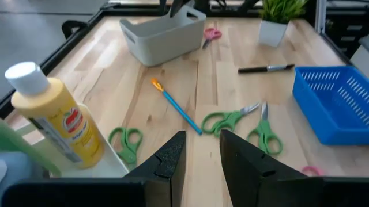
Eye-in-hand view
Along the tool axis, the grey plastic bin at [164, 37] sits beyond the tool tip by 35 centimeters.
To line the gripper up with the grey plastic bin at [164, 37], it needs to move 6 centimeters left.
